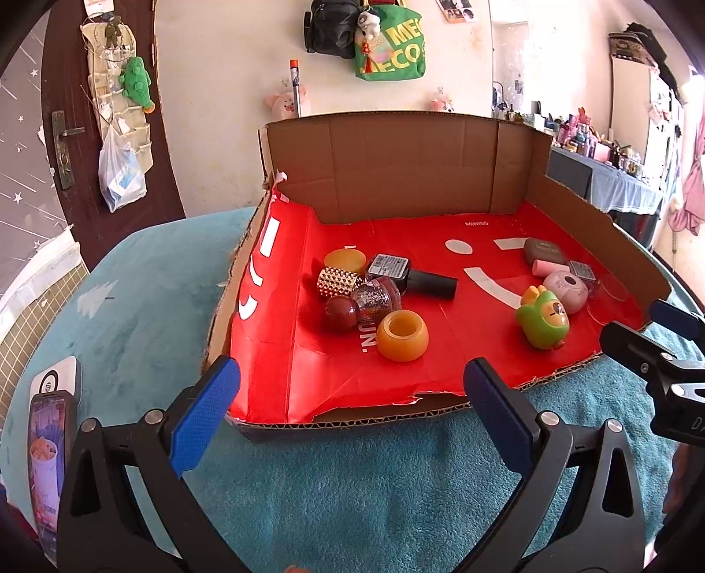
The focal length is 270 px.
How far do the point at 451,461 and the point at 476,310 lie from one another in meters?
0.123

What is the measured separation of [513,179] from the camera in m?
0.309

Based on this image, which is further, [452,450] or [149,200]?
[149,200]

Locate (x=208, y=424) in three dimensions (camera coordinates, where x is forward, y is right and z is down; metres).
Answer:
(0.077, -0.050, 0.051)

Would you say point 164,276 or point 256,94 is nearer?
point 164,276

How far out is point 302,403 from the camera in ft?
0.461

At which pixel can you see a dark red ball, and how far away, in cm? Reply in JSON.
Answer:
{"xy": [342, 313], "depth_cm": 18.5}

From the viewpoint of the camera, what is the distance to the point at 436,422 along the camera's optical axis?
138 millimetres

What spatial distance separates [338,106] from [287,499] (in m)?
1.350

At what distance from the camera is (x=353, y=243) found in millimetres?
296

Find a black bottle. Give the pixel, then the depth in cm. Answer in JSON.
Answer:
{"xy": [414, 276], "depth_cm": 21.7}

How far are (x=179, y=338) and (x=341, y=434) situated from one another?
0.159 metres

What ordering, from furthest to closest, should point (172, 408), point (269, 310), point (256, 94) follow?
point (256, 94)
point (269, 310)
point (172, 408)

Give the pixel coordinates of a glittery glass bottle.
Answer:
(379, 300)

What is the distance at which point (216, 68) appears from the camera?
85.9cm

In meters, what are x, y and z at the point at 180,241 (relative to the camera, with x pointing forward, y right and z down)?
(0.346, -0.253, -0.060)

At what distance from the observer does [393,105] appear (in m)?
1.107

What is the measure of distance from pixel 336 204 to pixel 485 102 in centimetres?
141.0

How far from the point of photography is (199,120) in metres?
1.006

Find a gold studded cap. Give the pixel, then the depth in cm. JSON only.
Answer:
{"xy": [337, 282], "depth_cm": 20.9}

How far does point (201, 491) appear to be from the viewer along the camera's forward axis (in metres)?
0.103
